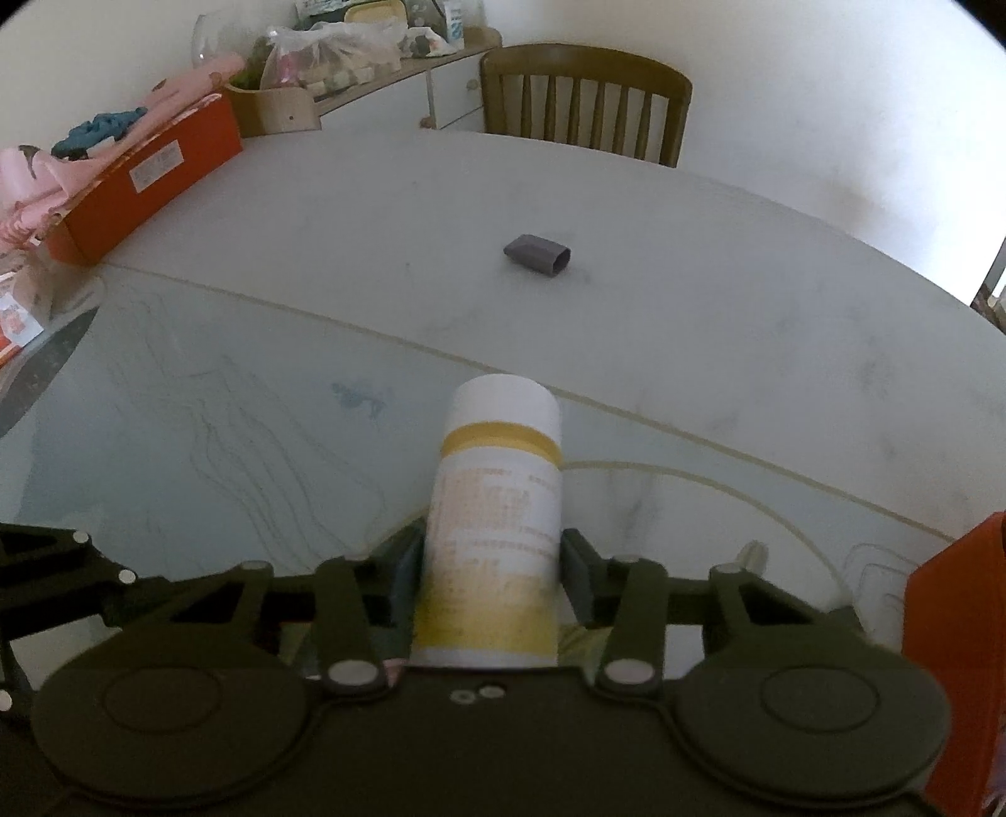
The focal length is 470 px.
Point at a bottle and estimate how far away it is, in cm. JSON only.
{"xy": [490, 560], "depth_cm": 12.0}
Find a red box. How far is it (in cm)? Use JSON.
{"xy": [200, 140], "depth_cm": 43.5}
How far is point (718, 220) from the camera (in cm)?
31.1
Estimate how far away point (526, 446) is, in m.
0.152
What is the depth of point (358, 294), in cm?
27.5
